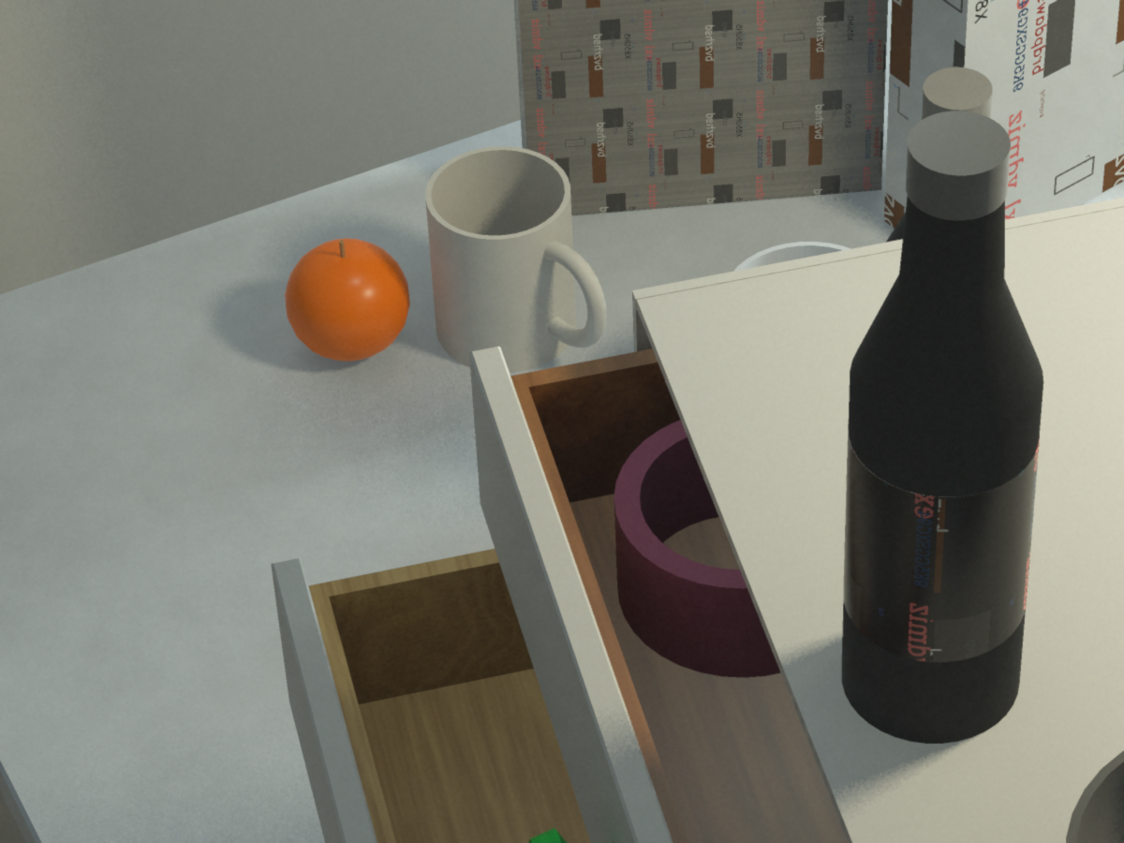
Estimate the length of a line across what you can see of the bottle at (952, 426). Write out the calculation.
Physical span ≈ 5.9 cm
Edge pixels: (848, 423), (1038, 430)
Span in pixels = √((1038 − 848)² + (430 − 423)²) = 190 px
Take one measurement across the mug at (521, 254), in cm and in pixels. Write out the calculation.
Physical span ≈ 7.6 cm
Edge pixels: (432, 277), (572, 242)
Span in pixels = √((572 − 432)² + (277 − 242)²) = 144 px
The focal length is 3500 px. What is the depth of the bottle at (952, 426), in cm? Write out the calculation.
Depth = focal length × physical span ÷ span in pixels = 3500 × 5.9 ÷ 190 = 108.7 cm
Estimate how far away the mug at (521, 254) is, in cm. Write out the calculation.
Depth = focal length × physical span ÷ span in pixels = 3500 × 7.6 ÷ 144 = 184.7 cm
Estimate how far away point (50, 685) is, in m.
1.69
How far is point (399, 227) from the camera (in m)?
1.93
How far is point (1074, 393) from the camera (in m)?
1.28
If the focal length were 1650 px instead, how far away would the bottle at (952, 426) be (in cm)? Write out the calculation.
Depth = focal length × physical span ÷ span in pixels = 1650 × 5.9 ÷ 190 = 51.2 cm
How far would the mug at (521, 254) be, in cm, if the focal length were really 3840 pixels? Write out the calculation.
Depth = focal length × physical span ÷ span in pixels = 3840 × 7.6 ÷ 144 = 202.7 cm
